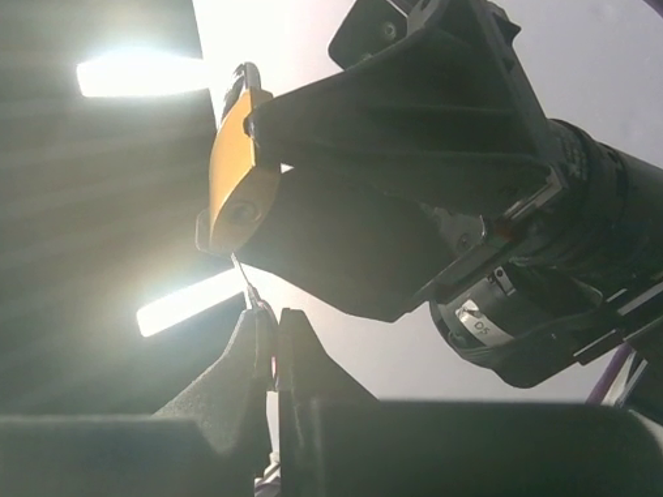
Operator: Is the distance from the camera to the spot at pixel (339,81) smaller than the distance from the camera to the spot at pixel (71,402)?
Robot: yes
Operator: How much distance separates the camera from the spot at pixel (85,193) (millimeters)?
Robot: approx. 2239 mm
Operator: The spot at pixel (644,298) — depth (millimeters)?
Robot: approx. 250 mm
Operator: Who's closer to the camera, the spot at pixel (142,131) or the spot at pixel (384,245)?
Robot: the spot at pixel (384,245)
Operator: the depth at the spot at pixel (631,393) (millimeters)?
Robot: approx. 257 mm
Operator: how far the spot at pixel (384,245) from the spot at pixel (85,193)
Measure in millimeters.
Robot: approx. 2307 mm
